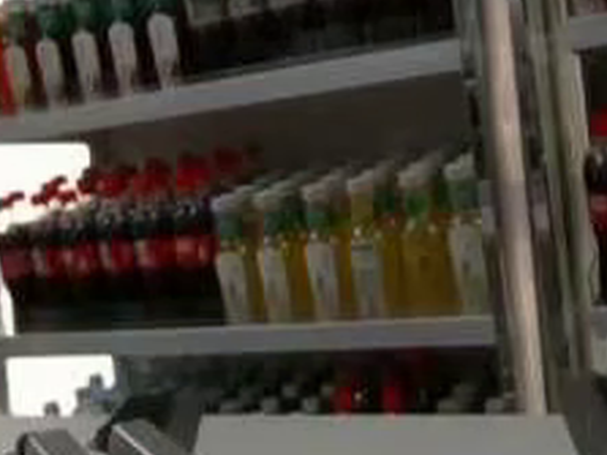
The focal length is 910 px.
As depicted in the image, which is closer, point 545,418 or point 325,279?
point 545,418

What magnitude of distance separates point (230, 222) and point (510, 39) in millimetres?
518

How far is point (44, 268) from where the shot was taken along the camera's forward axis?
1486 millimetres

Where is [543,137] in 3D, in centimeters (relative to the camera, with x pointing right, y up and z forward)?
(30.7, 11.5, 113.4)

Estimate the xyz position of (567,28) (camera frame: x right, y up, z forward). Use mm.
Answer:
(319, 240, 1065)

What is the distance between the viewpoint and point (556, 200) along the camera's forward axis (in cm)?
116.8

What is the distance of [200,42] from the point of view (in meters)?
1.347

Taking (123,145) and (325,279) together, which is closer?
(325,279)

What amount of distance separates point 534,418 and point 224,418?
251 mm

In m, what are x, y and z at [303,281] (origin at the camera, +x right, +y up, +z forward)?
(0.002, -0.077, 1.295)

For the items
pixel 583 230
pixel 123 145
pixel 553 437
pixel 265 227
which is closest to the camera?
pixel 553 437

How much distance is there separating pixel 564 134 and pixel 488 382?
16.30 inches

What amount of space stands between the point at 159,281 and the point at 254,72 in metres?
0.365

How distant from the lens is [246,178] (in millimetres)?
1469

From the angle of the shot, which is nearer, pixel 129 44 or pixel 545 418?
pixel 545 418

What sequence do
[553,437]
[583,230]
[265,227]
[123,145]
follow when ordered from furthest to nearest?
[123,145]
[265,227]
[583,230]
[553,437]

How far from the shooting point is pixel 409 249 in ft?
3.990

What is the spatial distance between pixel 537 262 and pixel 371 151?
0.552 m

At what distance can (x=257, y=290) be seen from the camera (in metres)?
1.330

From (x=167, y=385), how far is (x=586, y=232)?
82.9cm

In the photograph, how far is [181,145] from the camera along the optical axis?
1714 millimetres

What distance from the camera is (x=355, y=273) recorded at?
49.14 inches

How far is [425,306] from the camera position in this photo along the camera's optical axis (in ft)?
3.990
